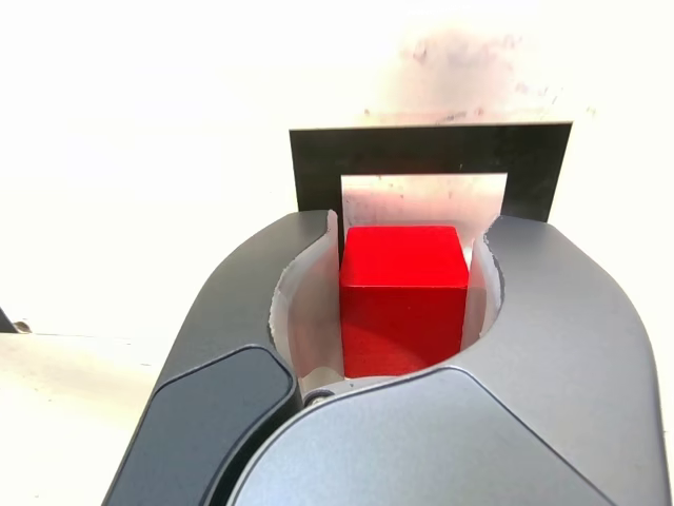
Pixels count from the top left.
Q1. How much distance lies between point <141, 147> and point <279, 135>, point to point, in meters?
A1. 0.056

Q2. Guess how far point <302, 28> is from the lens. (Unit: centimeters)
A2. 13.1

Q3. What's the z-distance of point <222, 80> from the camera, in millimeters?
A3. 143

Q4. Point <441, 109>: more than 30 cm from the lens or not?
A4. No

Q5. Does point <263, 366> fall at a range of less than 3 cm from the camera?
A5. No

